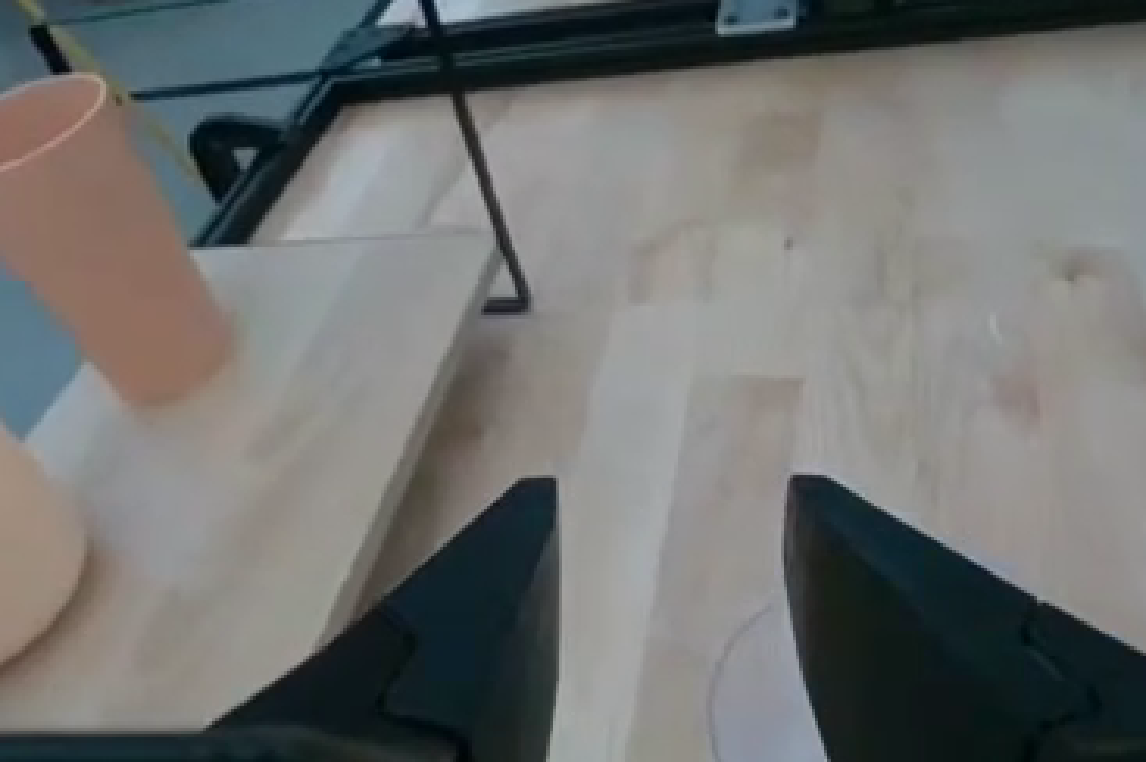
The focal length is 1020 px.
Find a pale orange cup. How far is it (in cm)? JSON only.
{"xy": [35, 170], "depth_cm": 36.5}
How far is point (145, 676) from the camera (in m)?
0.345
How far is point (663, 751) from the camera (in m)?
0.331
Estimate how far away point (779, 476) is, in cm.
40.2
